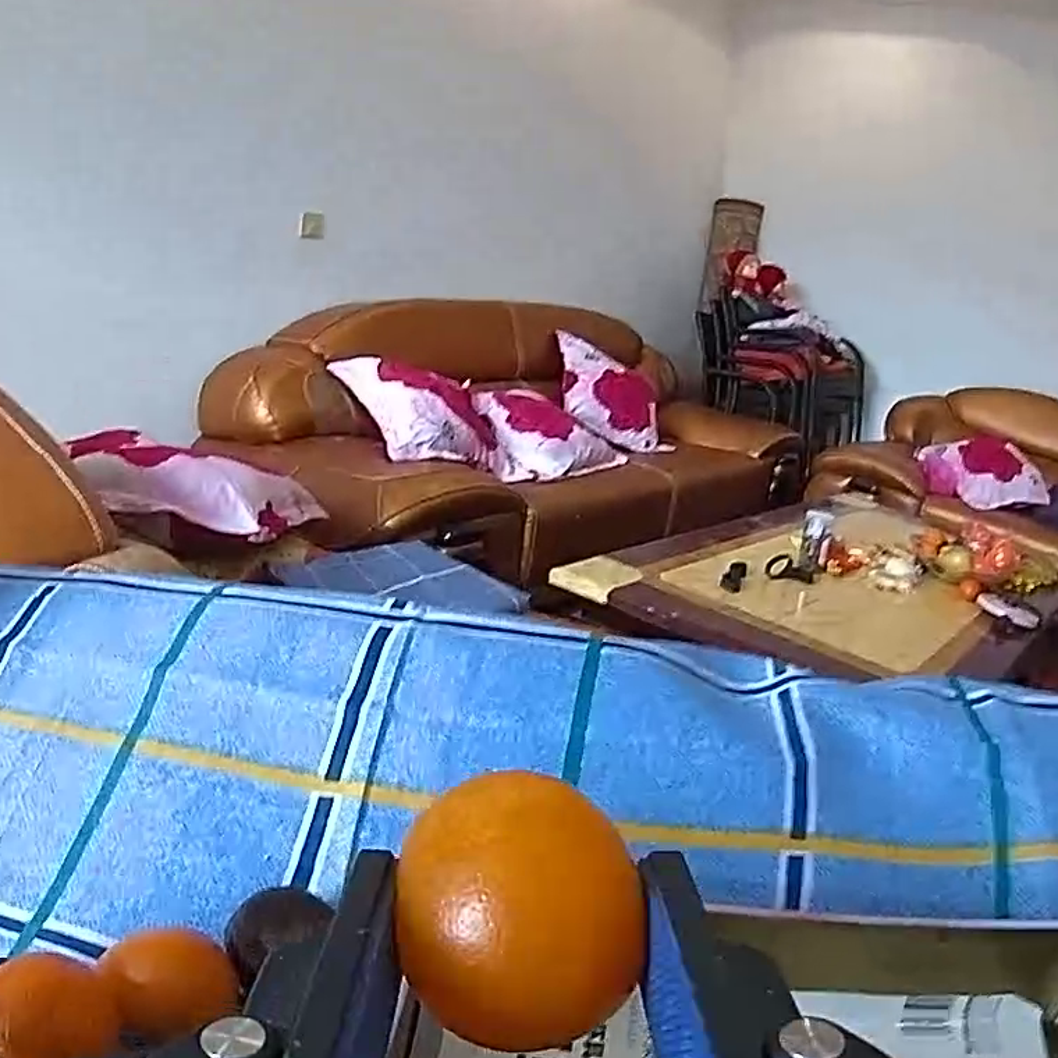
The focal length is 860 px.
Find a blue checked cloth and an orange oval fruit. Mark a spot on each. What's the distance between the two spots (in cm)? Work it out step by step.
Blue checked cloth: pixel (96, 760), depth ≈ 27.8 cm
Orange oval fruit: pixel (521, 923), depth ≈ 10.1 cm
Difference in the image plane ≈ 14.9 cm
Depth difference = 27.8 - 10.1 = 17.7 cm
Total distance = √(difference in the image plane² + depth difference²) = √(14.9² + 17.7²) = 23.1 cm
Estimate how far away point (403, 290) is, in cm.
276.9
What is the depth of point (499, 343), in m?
2.796
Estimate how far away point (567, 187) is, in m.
3.146
